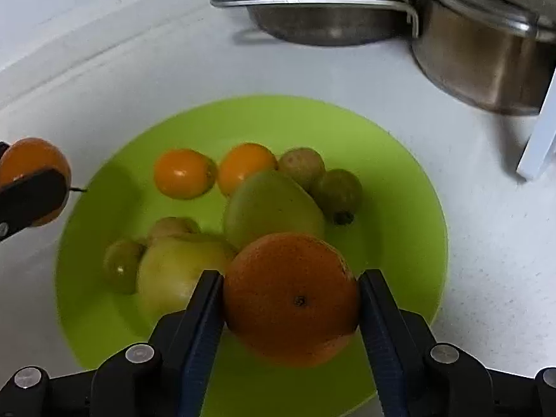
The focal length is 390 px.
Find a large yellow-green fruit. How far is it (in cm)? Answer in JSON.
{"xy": [269, 203], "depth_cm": 17.3}
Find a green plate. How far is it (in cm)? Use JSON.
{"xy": [399, 234], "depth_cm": 19.8}
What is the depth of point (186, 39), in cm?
39.5
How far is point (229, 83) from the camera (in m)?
0.328
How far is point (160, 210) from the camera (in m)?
0.233
